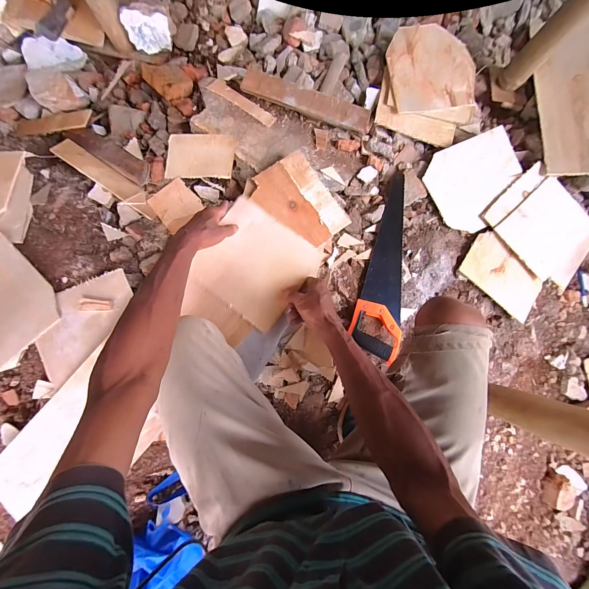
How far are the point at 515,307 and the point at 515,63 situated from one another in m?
0.659

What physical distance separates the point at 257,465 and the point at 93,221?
64.9 centimetres

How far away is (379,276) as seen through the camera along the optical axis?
68.9 cm

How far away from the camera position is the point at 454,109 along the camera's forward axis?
0.730 metres

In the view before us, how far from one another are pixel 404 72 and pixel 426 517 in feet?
2.963

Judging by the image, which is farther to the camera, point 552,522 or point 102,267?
point 552,522

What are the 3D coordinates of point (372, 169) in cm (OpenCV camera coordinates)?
(19.4, -31.2, 72.1)

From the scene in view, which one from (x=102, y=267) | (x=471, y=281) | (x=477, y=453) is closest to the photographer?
(x=477, y=453)

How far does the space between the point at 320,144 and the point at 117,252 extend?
0.558m

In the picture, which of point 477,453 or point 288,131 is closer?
point 477,453

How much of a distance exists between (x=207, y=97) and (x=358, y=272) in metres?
0.597

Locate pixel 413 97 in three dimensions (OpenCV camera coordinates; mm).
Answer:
(299, -493, 724)

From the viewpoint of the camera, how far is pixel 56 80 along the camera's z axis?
2.311 feet

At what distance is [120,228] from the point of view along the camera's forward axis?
684mm

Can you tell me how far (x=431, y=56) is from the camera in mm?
724

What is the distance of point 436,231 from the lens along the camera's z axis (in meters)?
0.719

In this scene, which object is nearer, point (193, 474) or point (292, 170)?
point (193, 474)

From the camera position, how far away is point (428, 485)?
30.9cm

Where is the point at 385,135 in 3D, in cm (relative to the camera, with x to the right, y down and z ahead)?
(23.4, -40.7, 73.9)

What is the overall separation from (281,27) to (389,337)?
0.883 meters

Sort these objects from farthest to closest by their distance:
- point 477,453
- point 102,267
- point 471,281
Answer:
point 471,281
point 102,267
point 477,453

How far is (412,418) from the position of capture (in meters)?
0.355

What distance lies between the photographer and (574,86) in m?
0.728
